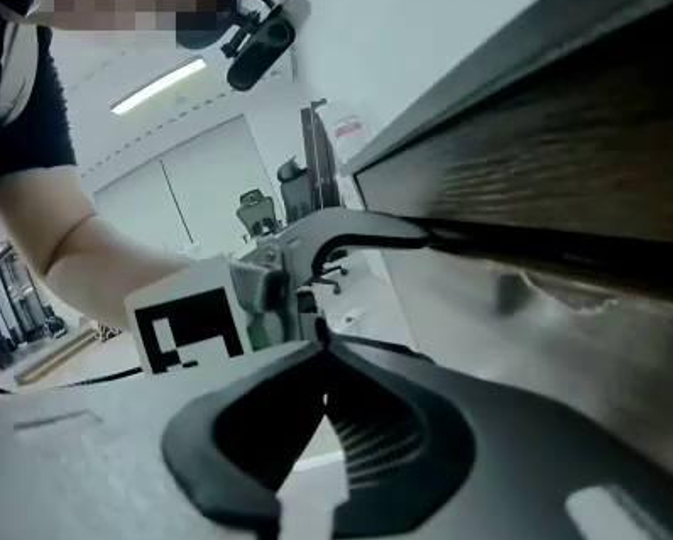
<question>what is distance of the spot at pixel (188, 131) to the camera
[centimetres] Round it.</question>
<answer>The distance between the lens and the spot at pixel (188, 131) is 331 centimetres.</answer>
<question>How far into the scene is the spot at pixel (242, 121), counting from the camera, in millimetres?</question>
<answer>The spot at pixel (242, 121) appears at a camera distance of 3410 millimetres.</answer>
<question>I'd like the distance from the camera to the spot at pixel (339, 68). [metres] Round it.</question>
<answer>Along the camera's viewing axis, the spot at pixel (339, 68) is 1.56 metres out.</answer>
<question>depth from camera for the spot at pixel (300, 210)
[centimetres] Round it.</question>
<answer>The depth of the spot at pixel (300, 210) is 207 centimetres.</answer>
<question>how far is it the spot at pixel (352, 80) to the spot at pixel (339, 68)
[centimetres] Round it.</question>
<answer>The spot at pixel (339, 68) lies at a distance from the spot at pixel (352, 80) of about 29 centimetres.</answer>
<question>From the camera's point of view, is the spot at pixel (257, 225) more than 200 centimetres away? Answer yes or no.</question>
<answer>yes</answer>
